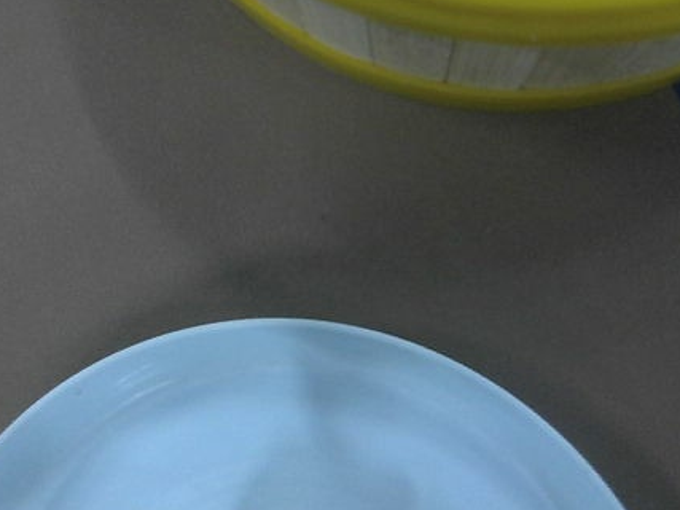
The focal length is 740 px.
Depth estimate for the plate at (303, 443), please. I'd estimate 19 centimeters.
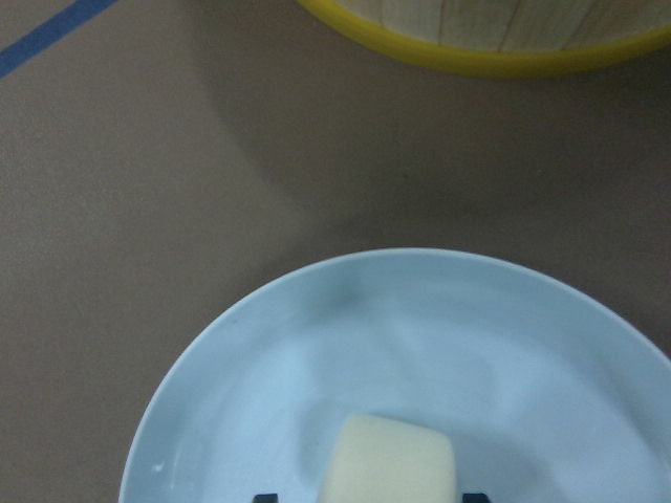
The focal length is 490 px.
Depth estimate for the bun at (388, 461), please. I'd estimate 13 centimeters.
